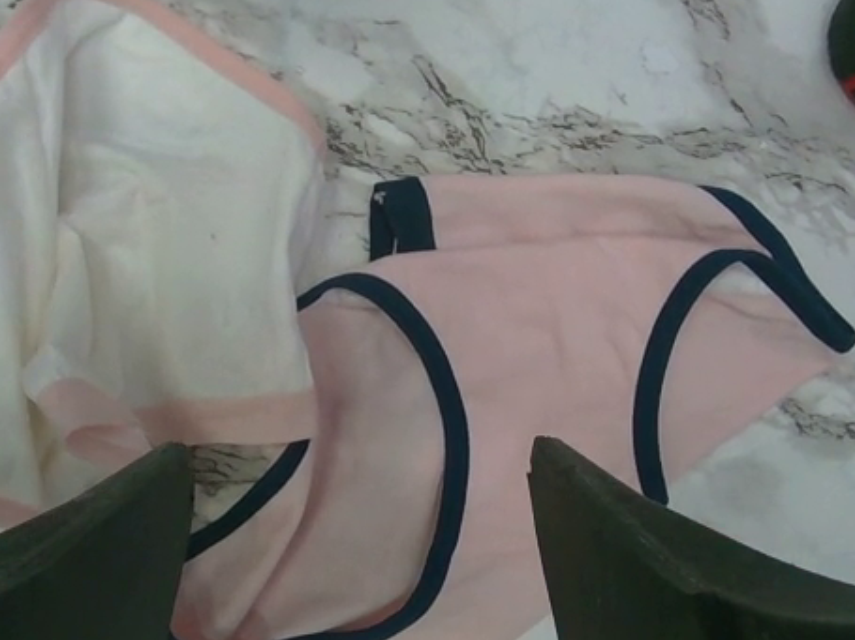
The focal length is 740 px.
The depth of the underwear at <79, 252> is 252 mm.
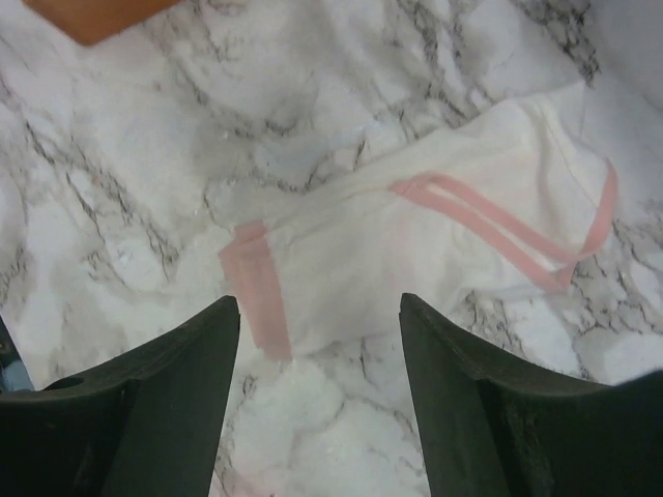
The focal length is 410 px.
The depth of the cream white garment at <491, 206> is 227 mm.
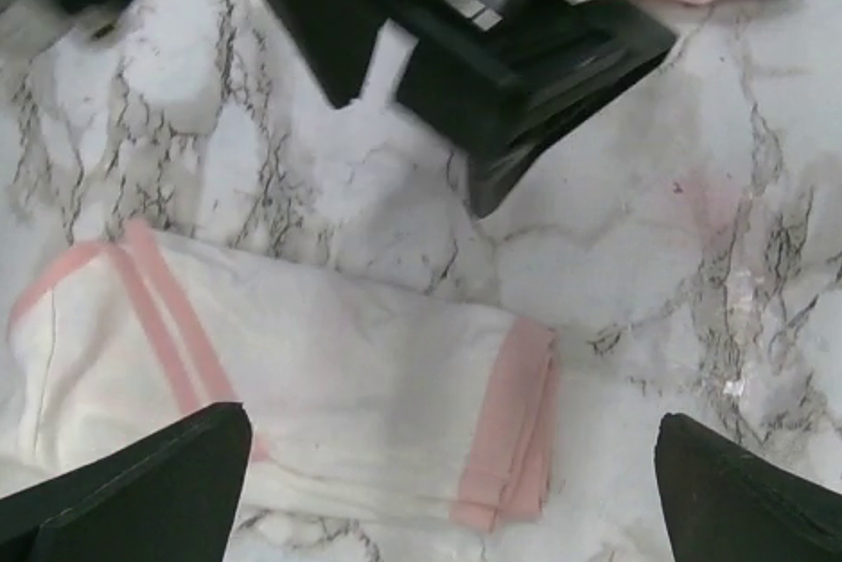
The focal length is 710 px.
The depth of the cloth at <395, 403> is 273 mm.
